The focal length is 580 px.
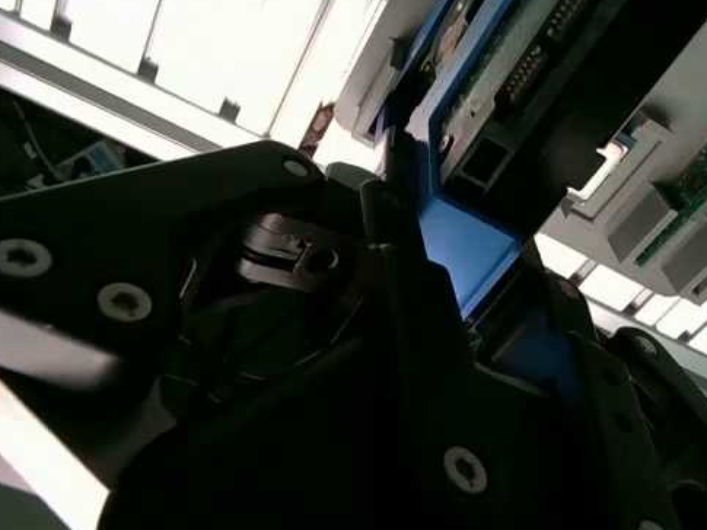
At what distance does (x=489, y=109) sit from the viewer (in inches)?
4.60

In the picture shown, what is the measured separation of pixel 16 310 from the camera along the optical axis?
0.210 feet

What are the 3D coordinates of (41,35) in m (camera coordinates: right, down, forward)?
(-0.139, -0.102, 0.259)

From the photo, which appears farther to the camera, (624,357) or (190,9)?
(190,9)

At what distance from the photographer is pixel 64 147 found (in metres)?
1.225

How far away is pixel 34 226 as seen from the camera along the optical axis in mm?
74

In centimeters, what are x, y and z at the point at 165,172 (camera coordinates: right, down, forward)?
(-3.0, -1.5, 9.4)

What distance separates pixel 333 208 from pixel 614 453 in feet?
0.221

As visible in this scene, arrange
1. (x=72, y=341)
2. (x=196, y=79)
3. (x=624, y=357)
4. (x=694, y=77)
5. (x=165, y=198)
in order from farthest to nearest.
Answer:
1. (x=196, y=79)
2. (x=694, y=77)
3. (x=624, y=357)
4. (x=165, y=198)
5. (x=72, y=341)

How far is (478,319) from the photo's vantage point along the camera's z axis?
5.41 inches

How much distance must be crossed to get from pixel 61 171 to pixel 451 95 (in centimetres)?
128.8

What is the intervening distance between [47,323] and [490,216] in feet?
0.293

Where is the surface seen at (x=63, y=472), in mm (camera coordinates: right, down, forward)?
(-31, 22, 66)

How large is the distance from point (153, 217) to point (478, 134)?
0.222 feet

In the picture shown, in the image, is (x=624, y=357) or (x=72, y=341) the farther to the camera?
(x=624, y=357)

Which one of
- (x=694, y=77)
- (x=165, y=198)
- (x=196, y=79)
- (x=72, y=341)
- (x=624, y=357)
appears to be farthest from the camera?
(x=196, y=79)

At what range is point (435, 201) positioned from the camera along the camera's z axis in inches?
4.86

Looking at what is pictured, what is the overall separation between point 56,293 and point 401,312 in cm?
4.5

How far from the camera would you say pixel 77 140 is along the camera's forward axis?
1.214 m

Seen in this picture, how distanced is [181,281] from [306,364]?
21mm

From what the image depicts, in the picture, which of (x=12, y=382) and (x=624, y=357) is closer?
(x=12, y=382)

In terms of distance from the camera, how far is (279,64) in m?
0.257

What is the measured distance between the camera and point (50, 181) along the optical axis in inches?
50.02
